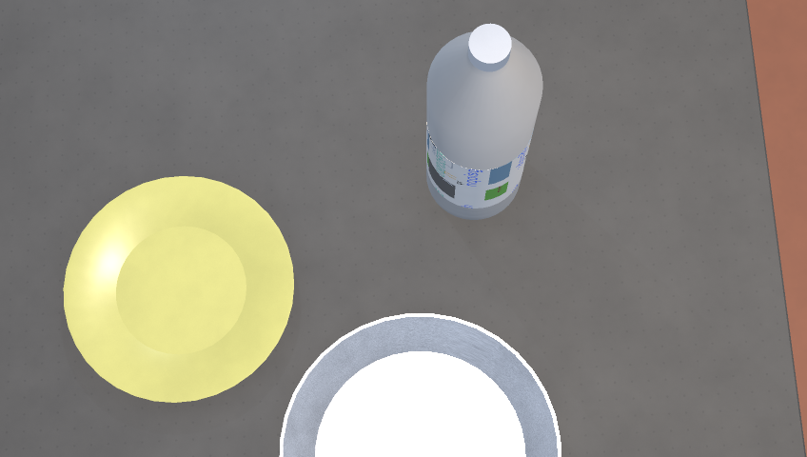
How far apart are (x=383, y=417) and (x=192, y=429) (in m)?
0.170

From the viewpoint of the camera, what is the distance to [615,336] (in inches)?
45.32

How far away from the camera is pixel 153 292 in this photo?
1164mm

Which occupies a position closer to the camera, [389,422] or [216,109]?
[389,422]

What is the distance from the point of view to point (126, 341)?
1.150 meters

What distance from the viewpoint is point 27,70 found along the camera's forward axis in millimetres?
1225

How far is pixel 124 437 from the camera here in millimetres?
1135

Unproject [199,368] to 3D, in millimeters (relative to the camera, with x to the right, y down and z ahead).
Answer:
(-182, 125, 1139)

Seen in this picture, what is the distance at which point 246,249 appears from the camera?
1169mm

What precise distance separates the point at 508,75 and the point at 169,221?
405 mm

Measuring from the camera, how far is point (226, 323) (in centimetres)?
115.6

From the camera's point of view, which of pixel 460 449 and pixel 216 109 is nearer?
pixel 460 449

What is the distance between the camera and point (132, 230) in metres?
1.175

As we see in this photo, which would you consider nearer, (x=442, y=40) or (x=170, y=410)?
(x=170, y=410)

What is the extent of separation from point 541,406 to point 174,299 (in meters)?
0.345

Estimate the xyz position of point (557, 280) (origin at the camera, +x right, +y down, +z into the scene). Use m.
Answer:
(0.140, 0.047, 1.165)

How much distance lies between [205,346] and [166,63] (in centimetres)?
27.9

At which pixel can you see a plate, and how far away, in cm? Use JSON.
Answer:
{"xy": [178, 288], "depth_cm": 116.5}
